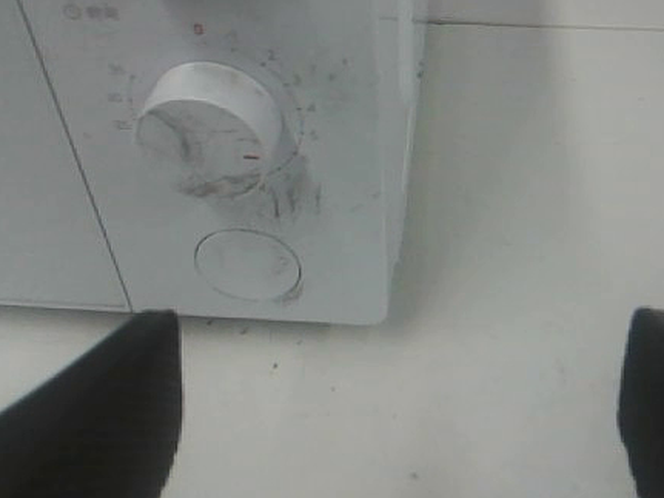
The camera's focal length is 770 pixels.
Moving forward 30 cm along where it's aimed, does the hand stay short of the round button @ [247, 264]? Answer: nope
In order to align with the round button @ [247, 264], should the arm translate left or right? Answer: left
